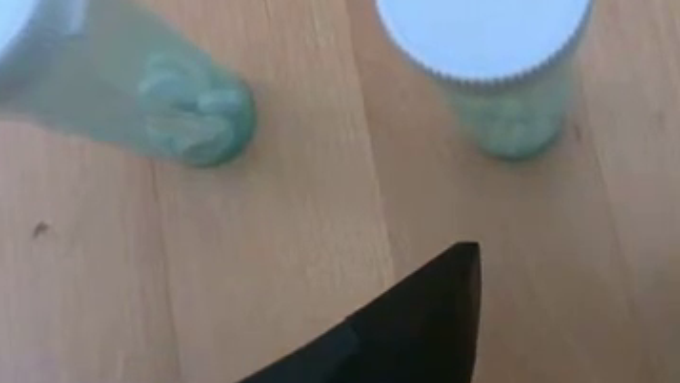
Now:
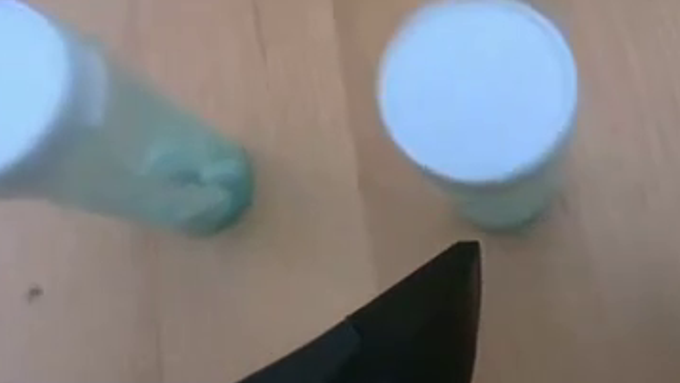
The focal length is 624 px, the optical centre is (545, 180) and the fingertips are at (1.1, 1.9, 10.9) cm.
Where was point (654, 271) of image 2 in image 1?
[674, 210]
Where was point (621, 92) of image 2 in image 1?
[639, 14]
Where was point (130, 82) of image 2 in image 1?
out of view
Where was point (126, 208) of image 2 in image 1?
[121, 133]
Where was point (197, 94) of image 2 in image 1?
[194, 21]
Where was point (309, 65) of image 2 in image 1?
out of view
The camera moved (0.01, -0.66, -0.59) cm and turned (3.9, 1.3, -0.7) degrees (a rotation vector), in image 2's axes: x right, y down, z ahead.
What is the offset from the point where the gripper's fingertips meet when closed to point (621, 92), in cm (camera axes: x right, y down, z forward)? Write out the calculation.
Match in image 1: (639, 14)
Lens distortion: small
With the camera's turn undone = (639, 14) rotated by (-3.9, -1.3, 0.7) degrees = (625, 60)
Parallax in y = 60 - 92 = -32 px
Pixels from centre = 60 - 180 = -120 px
Depth = (focal length * move down - pixels from centre * move ahead) / parallax = (624 * (-0.66) - (-120) * (-0.59)) / (-32) = (-411.84 - 70.8) / (-32) = -482.64 / (-32) = 15.1 cm
Right of the camera = (x - centre x) * depth / focal length = (621 - 545) * 15.1 / 624 = 1.8 cm
Down from the camera = (y - centre y) * depth / focal length = (92 - 180) * 15.1 / 624 = -2.1 cm
From the fingertips = (right, down, depth) - fingertips = (1.8, -2.1, 15.1) - (1.1, 1.9, 10.9) = (0.7, -4.0, 4.2) cm
Between the fingers? no
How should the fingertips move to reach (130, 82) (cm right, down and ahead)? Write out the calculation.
Match in image 1: out of view, so can't triangulate
Depth by eye ~ 9.4 cm
Right of the camera = (x - centre x) * depth / focal length = (130 - 545) * 9.4 / 624 = -6.3 cm
Down from the camera = (y - centre y) * depth / focal length = (82 - 180) * 9.4 / 624 = -1.5 cm
From the fingertips = (right, down, depth) - fingertips = (-6.3, -1.5, 9.4) - (1.1, 1.9, 10.9) = (-7.4, -3.4, -1.5) cm
Between the fingers? no
